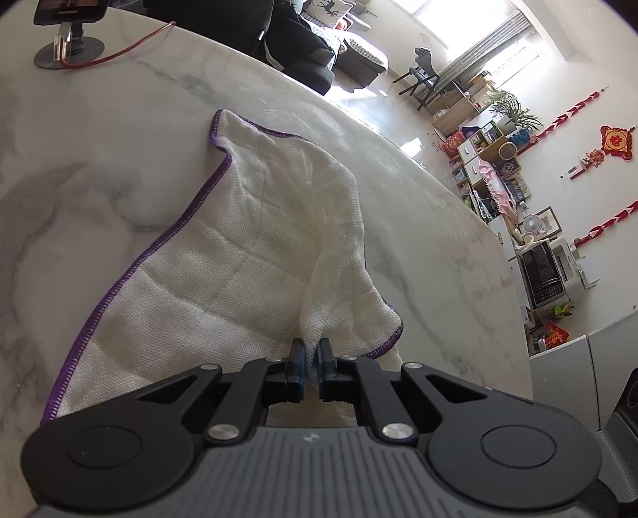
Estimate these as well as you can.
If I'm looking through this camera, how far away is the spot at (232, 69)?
0.281 m.
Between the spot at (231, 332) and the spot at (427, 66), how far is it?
4.546 m.
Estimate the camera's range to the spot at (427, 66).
3.165 m.
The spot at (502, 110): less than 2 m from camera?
Nope.
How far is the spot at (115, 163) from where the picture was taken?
0.161 m.
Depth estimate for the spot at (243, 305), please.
0.176 m.
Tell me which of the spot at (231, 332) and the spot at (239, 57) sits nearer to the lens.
The spot at (231, 332).
